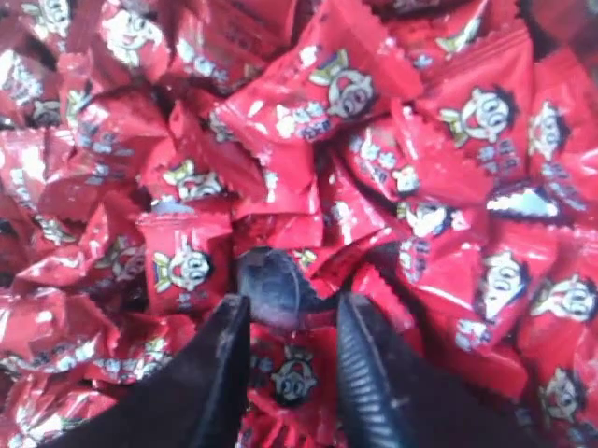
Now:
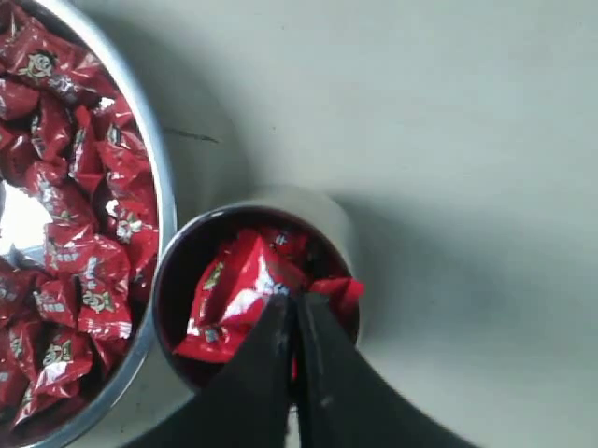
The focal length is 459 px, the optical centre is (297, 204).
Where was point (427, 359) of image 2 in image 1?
out of view
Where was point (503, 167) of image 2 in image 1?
out of view
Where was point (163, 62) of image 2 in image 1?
out of view
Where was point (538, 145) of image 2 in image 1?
out of view
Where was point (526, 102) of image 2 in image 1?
out of view
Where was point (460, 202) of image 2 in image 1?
out of view
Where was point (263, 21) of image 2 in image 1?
out of view
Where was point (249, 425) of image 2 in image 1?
on the gripper
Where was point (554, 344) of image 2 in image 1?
out of view
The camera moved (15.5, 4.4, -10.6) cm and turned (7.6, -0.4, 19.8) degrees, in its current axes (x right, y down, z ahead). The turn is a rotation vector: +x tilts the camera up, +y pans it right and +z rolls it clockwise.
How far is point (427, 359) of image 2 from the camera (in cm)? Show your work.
In image 1: out of view, so can't triangulate
Depth by eye ~ 21.2 cm
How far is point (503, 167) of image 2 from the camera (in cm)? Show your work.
In image 1: out of view, so can't triangulate
Depth by eye ~ 20.1 cm
